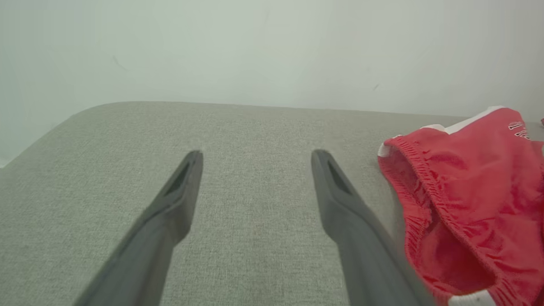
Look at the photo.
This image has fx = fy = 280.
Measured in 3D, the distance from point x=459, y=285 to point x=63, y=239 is 0.312m.
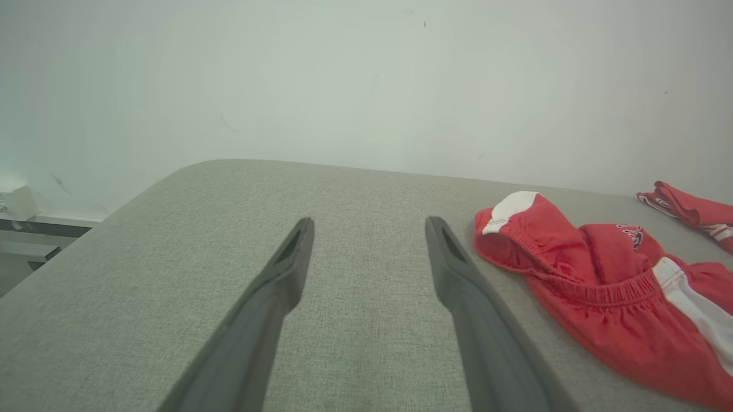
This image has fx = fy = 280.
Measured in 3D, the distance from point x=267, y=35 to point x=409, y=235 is 0.493m.
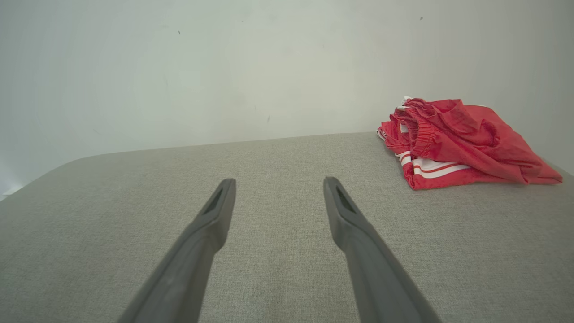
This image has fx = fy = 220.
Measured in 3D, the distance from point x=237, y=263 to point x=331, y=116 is 0.492m.
